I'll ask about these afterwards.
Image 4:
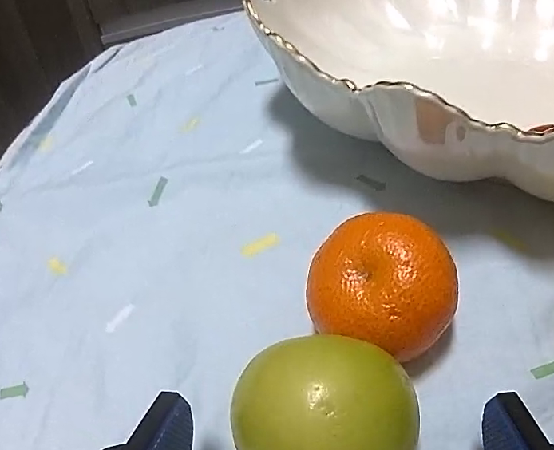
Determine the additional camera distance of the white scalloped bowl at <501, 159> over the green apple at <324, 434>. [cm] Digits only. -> 5.2
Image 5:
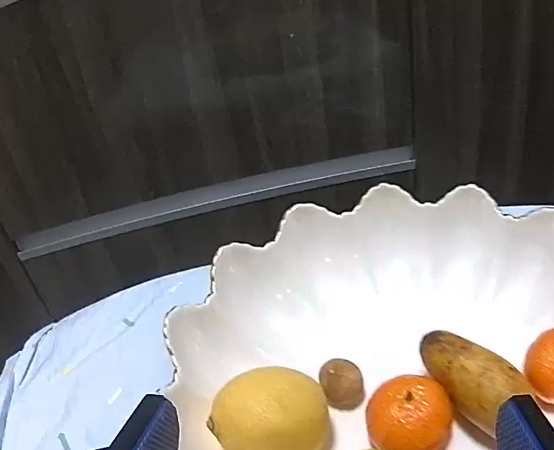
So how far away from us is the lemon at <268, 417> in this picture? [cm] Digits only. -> 22.0
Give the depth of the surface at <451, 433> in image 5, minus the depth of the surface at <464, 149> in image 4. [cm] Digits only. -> 9.2
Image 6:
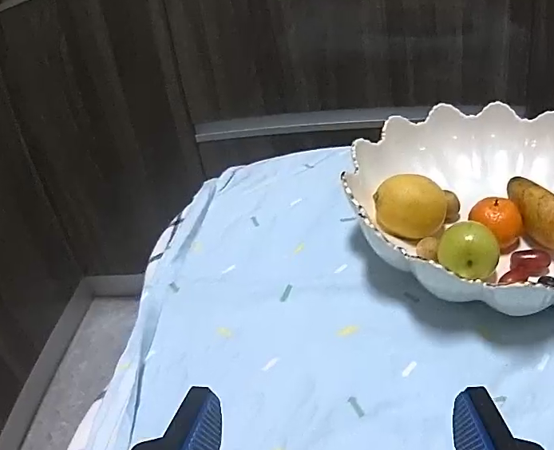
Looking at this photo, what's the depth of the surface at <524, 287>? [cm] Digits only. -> 26.4
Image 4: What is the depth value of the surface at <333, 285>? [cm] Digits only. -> 13.8
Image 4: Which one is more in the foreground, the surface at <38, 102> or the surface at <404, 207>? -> surface at <404, 207>
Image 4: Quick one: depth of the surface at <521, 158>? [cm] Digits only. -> 14.3
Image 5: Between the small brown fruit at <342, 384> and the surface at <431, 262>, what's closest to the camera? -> small brown fruit at <342, 384>
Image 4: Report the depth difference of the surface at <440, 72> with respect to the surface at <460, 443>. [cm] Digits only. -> 15.1
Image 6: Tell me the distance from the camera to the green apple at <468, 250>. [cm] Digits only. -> 33.4
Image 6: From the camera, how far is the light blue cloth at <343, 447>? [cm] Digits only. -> 26.7
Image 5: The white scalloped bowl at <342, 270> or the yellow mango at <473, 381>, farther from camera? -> white scalloped bowl
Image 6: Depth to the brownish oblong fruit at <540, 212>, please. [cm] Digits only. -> 35.0
